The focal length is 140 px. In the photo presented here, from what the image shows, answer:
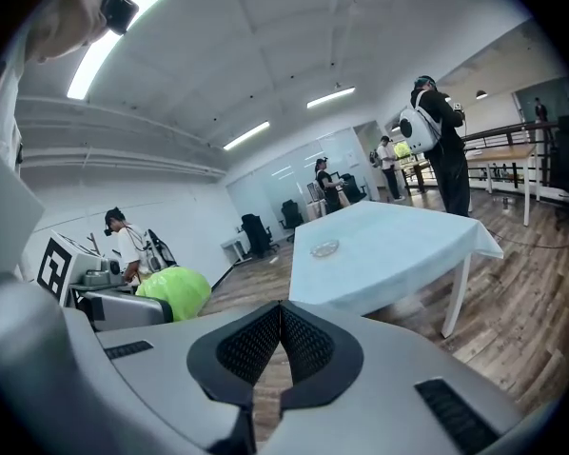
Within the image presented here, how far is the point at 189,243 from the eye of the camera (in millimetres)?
2668

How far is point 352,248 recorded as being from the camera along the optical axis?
61.2 cm

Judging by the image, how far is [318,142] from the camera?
3829 mm

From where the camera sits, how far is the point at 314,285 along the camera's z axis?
1.647ft

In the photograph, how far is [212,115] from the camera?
269.6 centimetres

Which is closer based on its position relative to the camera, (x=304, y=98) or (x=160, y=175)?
(x=160, y=175)

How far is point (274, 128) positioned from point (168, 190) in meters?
3.32

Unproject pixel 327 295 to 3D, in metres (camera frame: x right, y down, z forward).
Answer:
(0.136, 0.213, 0.419)

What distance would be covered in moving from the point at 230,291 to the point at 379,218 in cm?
254.4

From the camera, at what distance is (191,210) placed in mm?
2995

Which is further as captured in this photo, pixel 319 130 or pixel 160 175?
pixel 319 130

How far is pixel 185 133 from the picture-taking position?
6.882 feet

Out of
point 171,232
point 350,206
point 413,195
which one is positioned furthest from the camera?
point 413,195

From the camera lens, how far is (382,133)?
3.48 meters

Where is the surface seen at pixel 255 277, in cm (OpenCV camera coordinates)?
(-54.0, 93.0, 257.9)

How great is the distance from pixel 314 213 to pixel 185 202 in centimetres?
300.2

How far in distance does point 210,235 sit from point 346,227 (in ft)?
10.74
